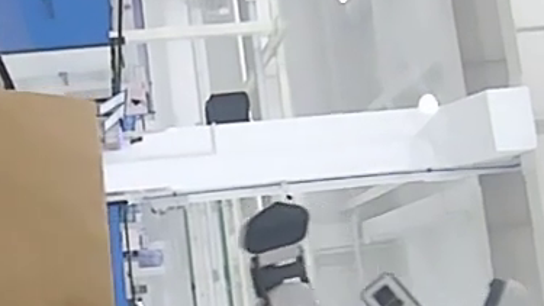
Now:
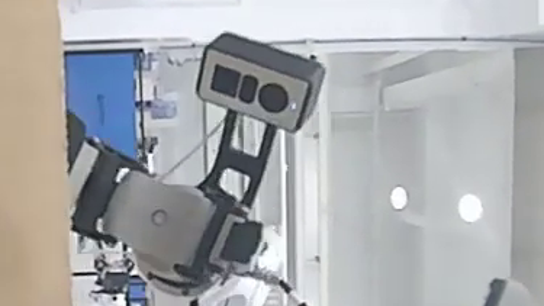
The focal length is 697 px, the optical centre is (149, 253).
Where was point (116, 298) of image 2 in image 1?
out of view
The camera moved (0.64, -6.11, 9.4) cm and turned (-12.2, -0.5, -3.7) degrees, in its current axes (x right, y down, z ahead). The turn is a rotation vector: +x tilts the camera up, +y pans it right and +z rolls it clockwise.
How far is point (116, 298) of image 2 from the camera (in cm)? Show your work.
Same point in image 1: out of view, so can't triangulate
Depth: about 211.6 cm
